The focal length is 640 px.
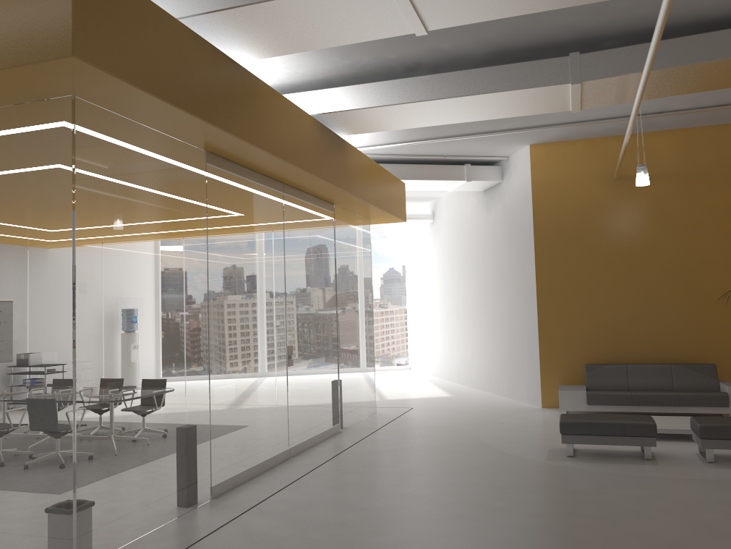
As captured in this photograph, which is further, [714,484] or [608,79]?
[608,79]

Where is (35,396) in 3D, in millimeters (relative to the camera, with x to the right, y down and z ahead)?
(-2314, 851, 4484)

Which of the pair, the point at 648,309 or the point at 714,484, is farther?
the point at 648,309

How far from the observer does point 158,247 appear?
5370mm

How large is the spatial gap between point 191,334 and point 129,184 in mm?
1463

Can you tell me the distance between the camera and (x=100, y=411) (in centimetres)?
462

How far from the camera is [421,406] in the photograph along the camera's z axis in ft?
37.5

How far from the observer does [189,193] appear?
5848 mm

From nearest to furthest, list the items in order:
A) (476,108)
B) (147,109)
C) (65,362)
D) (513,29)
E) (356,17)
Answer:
(65,362) → (147,109) → (356,17) → (513,29) → (476,108)

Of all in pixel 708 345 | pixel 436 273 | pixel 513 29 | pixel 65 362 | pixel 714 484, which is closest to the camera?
pixel 65 362

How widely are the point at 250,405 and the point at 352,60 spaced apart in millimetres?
3933

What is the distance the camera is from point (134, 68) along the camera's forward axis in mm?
4399

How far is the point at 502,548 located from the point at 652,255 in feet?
23.9

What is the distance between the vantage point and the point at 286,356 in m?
7.65

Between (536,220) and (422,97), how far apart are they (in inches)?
180

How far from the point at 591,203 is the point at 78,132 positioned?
848 cm

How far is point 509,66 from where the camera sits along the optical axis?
6900mm

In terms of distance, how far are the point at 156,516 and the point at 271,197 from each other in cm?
371

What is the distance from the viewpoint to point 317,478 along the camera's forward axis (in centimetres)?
661

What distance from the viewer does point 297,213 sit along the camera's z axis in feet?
26.7

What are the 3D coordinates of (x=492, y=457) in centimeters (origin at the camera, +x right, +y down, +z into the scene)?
(145, 208, 731)

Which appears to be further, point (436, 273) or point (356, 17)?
point (436, 273)

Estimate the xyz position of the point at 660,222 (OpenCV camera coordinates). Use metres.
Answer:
(4.77, -0.84, 10.38)
